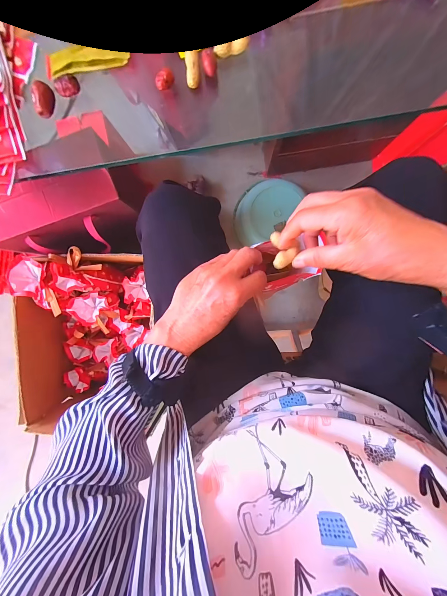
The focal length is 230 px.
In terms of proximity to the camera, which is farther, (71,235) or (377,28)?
(377,28)

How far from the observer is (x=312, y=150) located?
2.023 feet

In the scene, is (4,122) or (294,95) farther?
(294,95)

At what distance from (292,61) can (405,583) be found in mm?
1481

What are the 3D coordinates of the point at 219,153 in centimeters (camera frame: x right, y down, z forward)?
(-1.2, -45.7, 74.0)

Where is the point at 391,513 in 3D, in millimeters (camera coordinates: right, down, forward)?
(109, 140, 152)

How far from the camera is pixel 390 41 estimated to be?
3.086 feet

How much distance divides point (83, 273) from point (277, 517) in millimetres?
511

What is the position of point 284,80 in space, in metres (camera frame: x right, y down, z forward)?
(0.275, -0.980, 1.056)

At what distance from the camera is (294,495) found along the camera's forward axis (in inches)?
7.24

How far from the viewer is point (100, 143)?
1.355ft

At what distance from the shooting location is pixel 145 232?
1.006ft

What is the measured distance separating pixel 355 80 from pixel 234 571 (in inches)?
63.06

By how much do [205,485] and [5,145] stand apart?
443mm

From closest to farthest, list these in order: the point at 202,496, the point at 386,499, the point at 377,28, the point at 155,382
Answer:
the point at 386,499 → the point at 202,496 → the point at 155,382 → the point at 377,28

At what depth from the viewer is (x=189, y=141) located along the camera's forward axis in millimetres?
681

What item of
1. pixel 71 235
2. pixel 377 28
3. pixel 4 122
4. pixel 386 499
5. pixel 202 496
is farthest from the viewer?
pixel 377 28

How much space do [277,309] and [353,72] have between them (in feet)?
3.860

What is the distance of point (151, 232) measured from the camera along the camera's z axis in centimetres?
30.9

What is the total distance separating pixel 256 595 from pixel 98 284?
0.537 meters

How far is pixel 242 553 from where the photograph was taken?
15.5 cm

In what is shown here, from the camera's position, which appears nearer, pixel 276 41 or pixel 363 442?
pixel 363 442

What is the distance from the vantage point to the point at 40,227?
1.405ft
